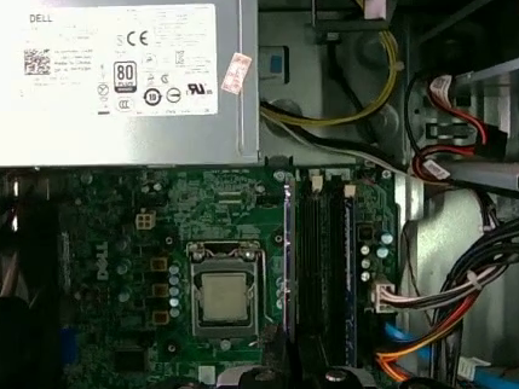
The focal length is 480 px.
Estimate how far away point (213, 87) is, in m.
0.18
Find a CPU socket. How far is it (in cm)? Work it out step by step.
Position in the image: (226, 297)
Edges: (225, 256), (225, 337)
Span in the image = 337 − 256 = 81 px
True span ≈ 5.6 cm
Depth = focal length × true span / span in the image = 480 × 5.6 / 81 = 33.2 cm
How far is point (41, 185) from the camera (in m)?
0.30
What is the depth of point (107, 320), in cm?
32.9
